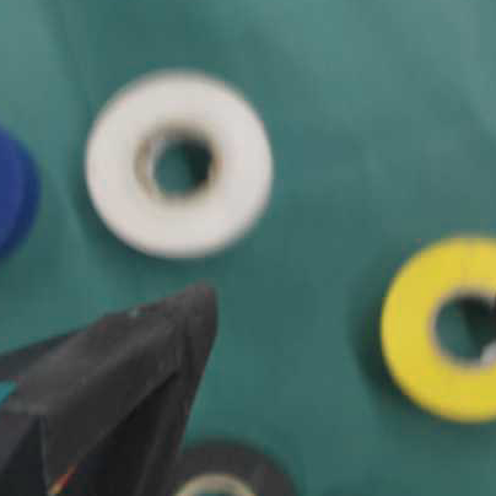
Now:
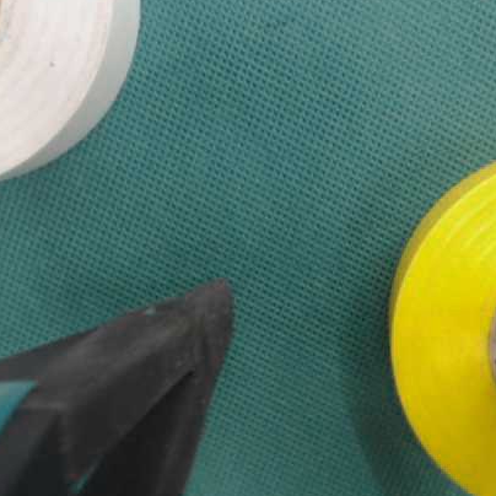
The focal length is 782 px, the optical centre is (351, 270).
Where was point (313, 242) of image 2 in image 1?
[343, 286]
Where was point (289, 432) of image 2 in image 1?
[327, 380]
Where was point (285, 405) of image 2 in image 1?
[326, 366]
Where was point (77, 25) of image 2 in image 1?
[253, 183]
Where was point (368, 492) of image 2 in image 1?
[365, 413]
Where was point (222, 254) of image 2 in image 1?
[300, 290]
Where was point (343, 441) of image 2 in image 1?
[353, 385]
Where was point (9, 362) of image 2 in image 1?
on the gripper
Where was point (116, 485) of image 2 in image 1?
on the gripper
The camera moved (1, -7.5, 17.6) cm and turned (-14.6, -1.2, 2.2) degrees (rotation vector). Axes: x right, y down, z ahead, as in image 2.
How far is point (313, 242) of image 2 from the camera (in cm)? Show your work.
In image 1: (343, 286)
Lens distortion: small
Without the rotation = (343, 286) rotated by (14.6, 1.2, -2.2) degrees = (356, 83)
Parallax in y = 83 − 242 = -159 px
Pixels from centre = 83 − 270 = -187 px
Depth = (focal length × move down − pixels from centre × move ahead) / parallax = (782 × (-7.5) − (-187) × 17.6) / (-159) = (-5865 − (-3291.2)) / (-159) = -2573.8 / (-159) = 16.2 cm
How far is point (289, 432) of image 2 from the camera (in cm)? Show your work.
In image 1: (327, 380)
Lens distortion: small
Without the rotation = (327, 380) rotated by (14.6, 1.2, -2.2) degrees = (344, 180)
Parallax in y = 180 − 432 = -252 px
Pixels from centre = 180 − 270 = -90 px
Depth = (focal length × move down − pixels from centre × move ahead) / parallax = (782 × (-7.5) − (-90) × 17.6) / (-252) = (-5865 − (-1584)) / (-252) = -4281 / (-252) = 17.0 cm
